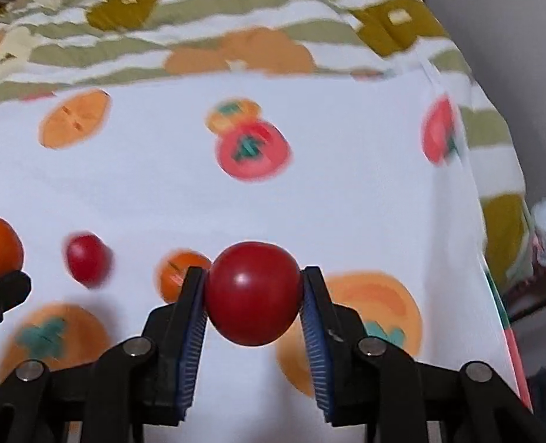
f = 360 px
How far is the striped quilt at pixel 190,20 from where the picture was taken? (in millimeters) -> 691 millimeters or so.
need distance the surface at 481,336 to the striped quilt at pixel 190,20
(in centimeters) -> 78.8 centimeters
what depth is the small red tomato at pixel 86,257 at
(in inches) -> I'd estimate 8.5 inches.
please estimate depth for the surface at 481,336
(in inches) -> I'd say 5.8 inches.
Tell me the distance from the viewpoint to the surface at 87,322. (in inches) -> The surface at 87,322 sits about 8.4 inches away.
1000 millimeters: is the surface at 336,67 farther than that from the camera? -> No
